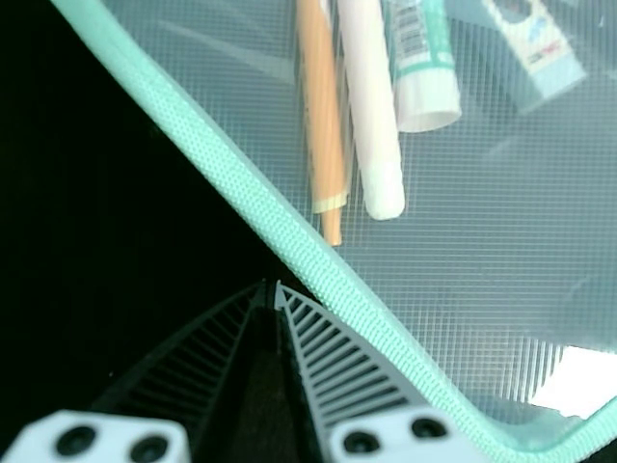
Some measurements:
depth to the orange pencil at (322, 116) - 14 centimetres
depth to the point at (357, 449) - 8 centimetres
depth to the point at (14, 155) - 13 centimetres
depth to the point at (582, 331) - 14 centimetres
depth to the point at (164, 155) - 14 centimetres
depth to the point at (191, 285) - 14 centimetres
